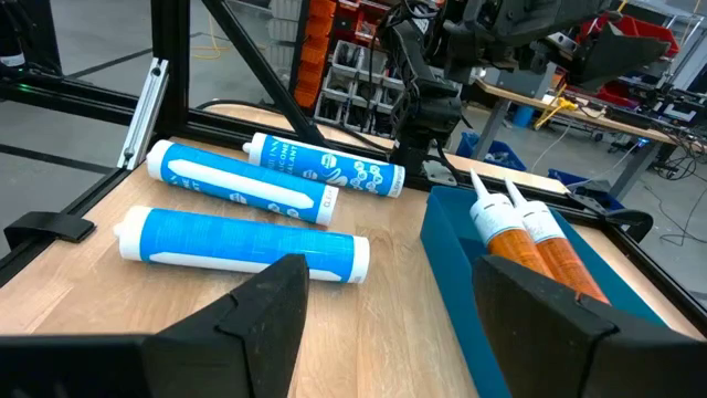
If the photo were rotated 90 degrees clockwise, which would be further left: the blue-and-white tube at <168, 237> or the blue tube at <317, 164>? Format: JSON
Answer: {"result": "the blue-and-white tube"}
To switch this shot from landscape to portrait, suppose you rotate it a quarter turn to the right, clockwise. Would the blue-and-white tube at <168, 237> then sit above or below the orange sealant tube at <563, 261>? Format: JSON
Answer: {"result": "above"}
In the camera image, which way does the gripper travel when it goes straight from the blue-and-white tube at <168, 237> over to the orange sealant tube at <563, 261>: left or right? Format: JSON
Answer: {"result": "right"}
